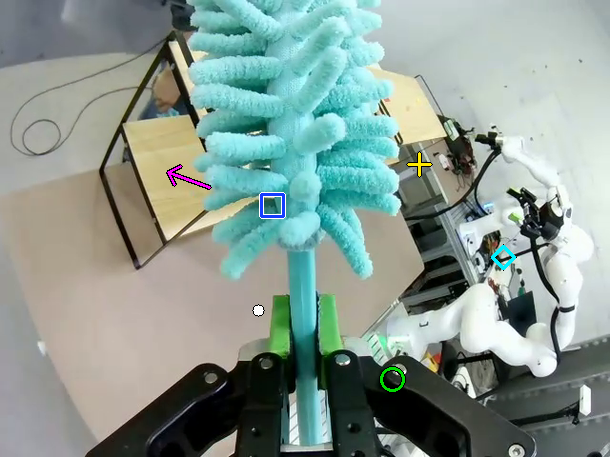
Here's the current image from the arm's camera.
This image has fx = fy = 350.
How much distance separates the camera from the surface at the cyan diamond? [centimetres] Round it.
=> 244 centimeters
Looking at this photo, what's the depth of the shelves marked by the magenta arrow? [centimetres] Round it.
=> 50 centimeters
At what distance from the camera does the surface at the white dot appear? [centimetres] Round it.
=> 72 centimeters
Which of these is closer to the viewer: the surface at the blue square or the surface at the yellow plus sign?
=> the surface at the blue square
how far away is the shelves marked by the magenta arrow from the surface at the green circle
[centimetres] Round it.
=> 49 centimeters
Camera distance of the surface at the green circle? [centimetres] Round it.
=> 10 centimeters
